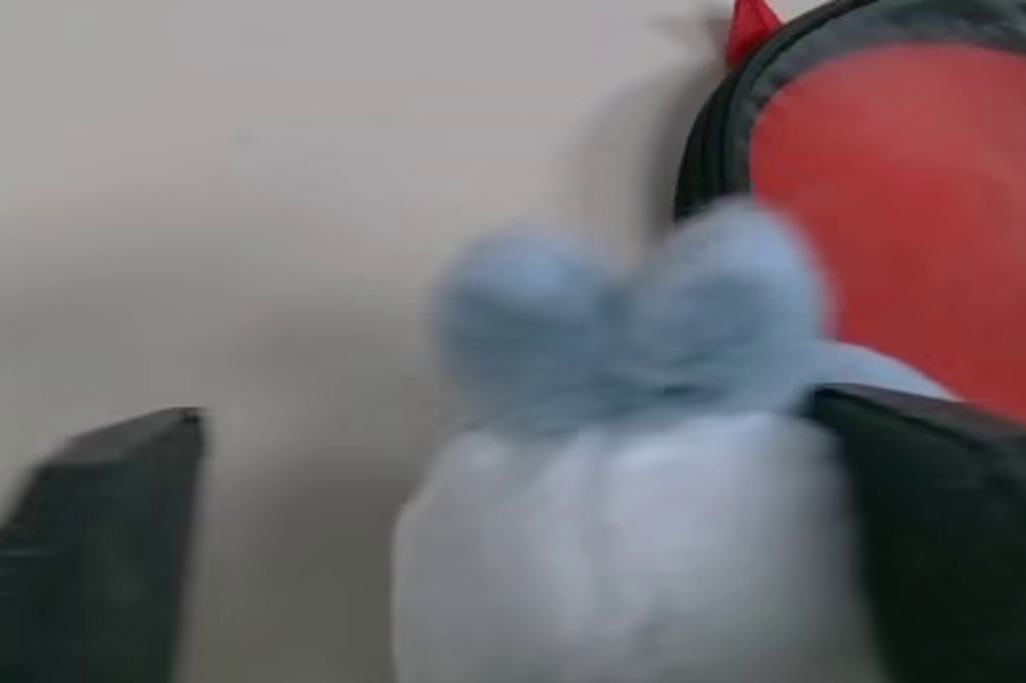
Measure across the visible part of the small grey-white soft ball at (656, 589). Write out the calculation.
Physical span ≈ 4.3 cm
Endpoints: (393, 616), (854, 570)
Span in the image = √((854 − 393)² + (616 − 570)²) = 463 px
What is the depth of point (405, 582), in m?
0.107
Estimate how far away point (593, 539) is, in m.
0.091
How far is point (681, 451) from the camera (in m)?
0.094
